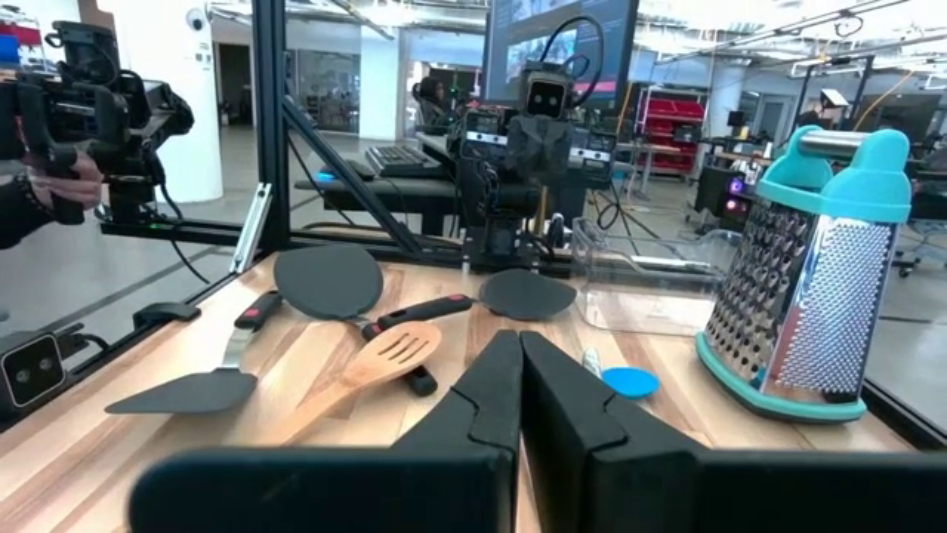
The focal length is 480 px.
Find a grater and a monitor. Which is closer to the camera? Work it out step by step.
Grater: pixel (784, 339), depth ≈ 42.0 cm
Monitor: pixel (524, 21), depth ≈ 122.4 cm
Depths: 42.0 < 122.4
Answer: grater
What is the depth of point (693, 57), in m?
4.809
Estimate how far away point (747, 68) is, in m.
4.789
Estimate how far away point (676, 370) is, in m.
0.513
